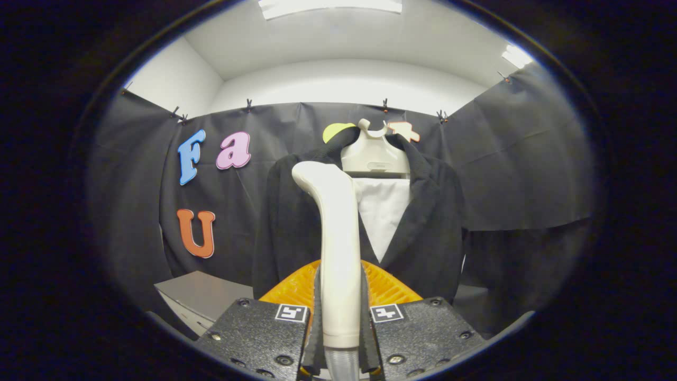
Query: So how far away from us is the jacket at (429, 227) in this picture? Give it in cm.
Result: around 25.2 centimeters
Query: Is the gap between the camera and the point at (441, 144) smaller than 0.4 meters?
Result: no
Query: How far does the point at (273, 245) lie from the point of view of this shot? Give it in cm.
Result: around 24.0 centimeters
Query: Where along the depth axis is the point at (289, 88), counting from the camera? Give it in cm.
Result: around 83.9 centimeters
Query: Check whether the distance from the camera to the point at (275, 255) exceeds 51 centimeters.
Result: no
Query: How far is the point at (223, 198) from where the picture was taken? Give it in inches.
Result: around 25.8 inches
